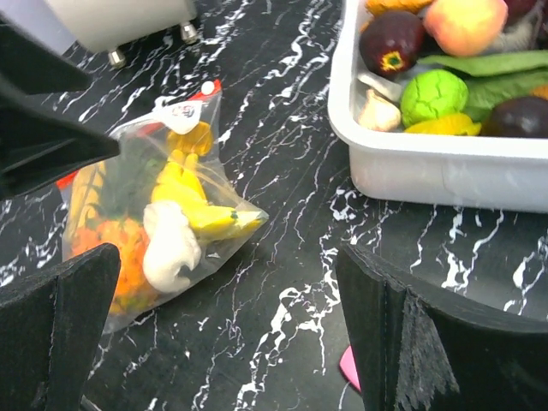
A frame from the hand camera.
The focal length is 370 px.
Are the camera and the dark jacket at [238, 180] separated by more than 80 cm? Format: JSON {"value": null}
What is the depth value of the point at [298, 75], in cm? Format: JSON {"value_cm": 53.3}
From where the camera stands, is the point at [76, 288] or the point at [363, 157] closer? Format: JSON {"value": "point at [76, 288]"}
